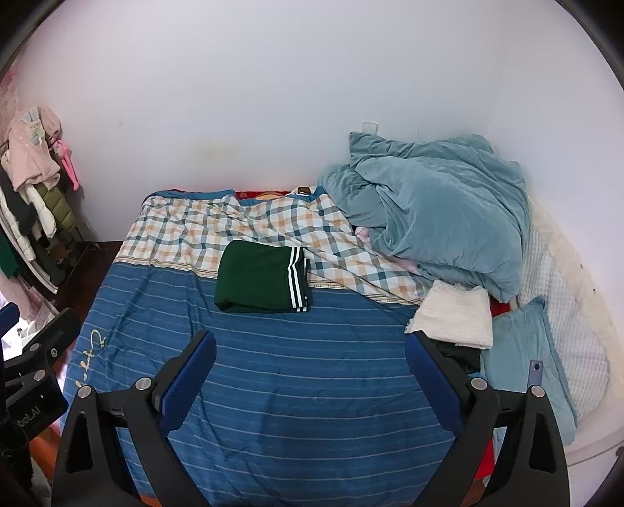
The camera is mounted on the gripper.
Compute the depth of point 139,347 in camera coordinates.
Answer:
approximately 25.7 inches
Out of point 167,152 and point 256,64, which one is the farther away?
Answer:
point 167,152
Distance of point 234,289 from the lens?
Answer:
approximately 34.4 inches
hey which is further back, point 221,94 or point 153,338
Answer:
point 221,94
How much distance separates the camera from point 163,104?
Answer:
approximately 36.1 inches
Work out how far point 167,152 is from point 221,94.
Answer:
approximately 18.6 inches
